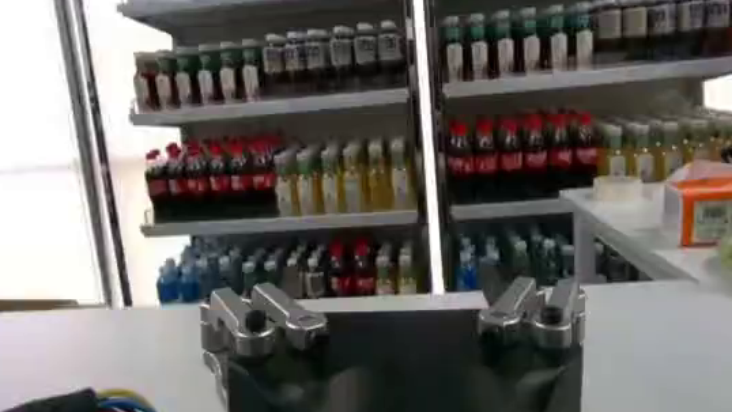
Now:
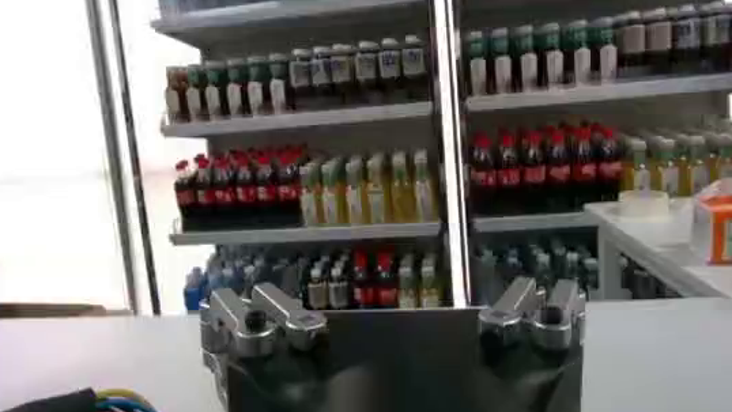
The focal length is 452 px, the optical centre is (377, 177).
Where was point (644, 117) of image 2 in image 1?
[619, 104]
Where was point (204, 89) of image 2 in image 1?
[174, 75]
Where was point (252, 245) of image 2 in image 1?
[228, 236]
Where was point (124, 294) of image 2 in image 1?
[98, 288]
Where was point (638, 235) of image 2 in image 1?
[612, 221]
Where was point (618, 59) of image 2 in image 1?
[594, 45]
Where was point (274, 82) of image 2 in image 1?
[246, 68]
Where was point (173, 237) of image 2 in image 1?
[145, 228]
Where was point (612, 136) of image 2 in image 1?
[588, 123]
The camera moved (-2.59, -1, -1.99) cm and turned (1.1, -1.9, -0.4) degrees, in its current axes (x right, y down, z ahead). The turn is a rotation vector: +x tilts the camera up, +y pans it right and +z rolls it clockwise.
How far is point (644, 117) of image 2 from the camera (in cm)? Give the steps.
Match in image 1: (619, 104)
Lens distortion: small
With the camera's turn undone = (619, 104) rotated by (-1.1, 1.9, 0.4) degrees = (638, 113)
Disparity in x = 638 - 644 = -6 px, too small to triangulate
Estimated depth: about 154.5 cm
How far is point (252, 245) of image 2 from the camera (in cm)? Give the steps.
Match in image 1: (228, 236)
Lens distortion: small
With the camera's turn undone = (228, 236) rotated by (-1.1, 1.9, 0.4) degrees = (244, 243)
Disparity in x = 244 - 252 = -8 px, too small to triangulate
Estimated depth: about 169.0 cm
